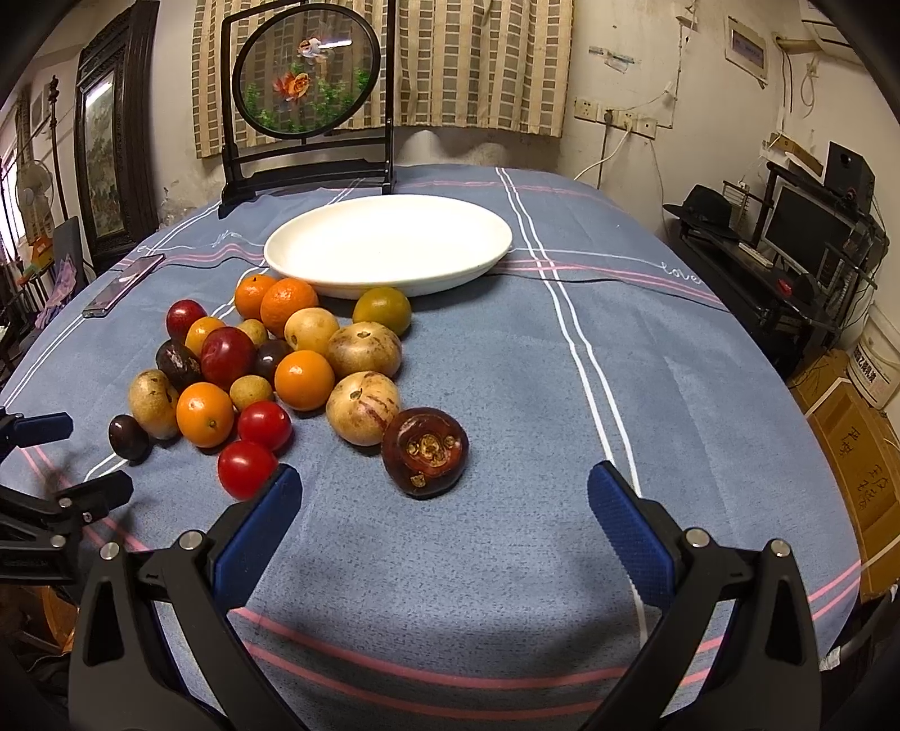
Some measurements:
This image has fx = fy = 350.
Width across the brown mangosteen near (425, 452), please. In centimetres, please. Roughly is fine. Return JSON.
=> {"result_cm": 4}
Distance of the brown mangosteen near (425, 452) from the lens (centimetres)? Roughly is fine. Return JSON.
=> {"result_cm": 15}
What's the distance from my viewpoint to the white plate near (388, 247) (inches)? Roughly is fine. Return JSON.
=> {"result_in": 14}
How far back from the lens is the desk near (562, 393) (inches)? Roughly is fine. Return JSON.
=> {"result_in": 8}
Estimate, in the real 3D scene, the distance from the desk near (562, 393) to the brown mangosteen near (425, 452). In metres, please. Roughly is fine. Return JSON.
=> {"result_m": 0.10}
